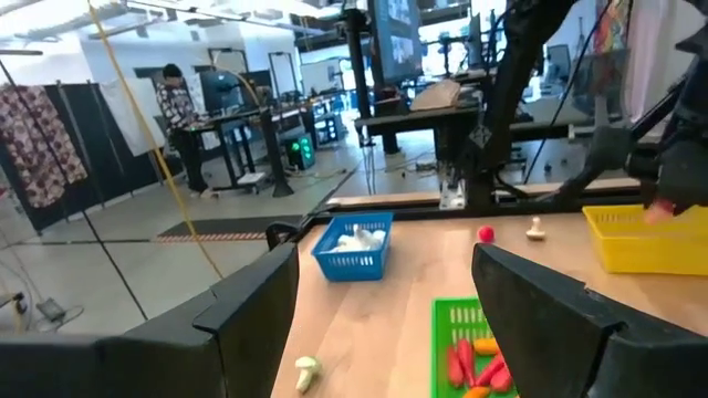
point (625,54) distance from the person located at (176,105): 4.77 m
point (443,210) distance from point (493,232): 0.14 m
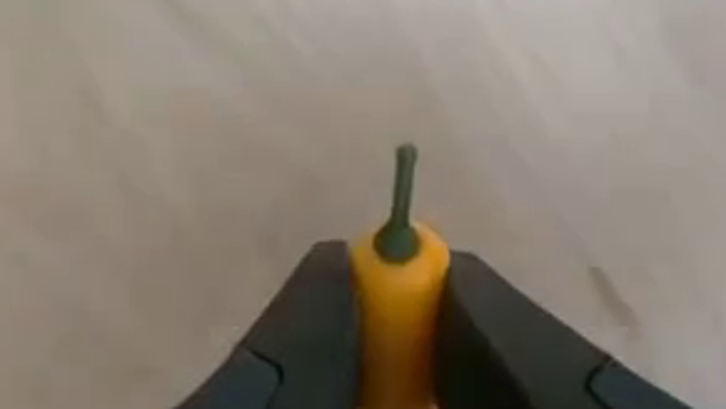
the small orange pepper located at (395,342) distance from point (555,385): 0.03 m
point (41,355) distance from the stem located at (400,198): 0.09 m
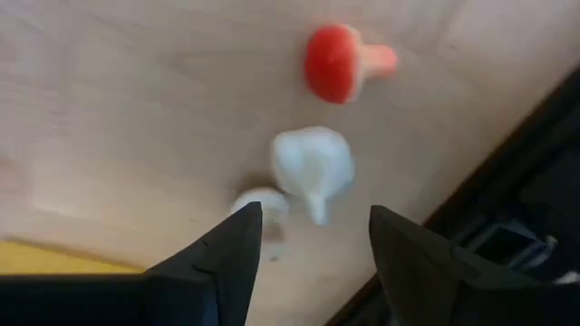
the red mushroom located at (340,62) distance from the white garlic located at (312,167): 0.04 m
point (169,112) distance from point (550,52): 0.17 m
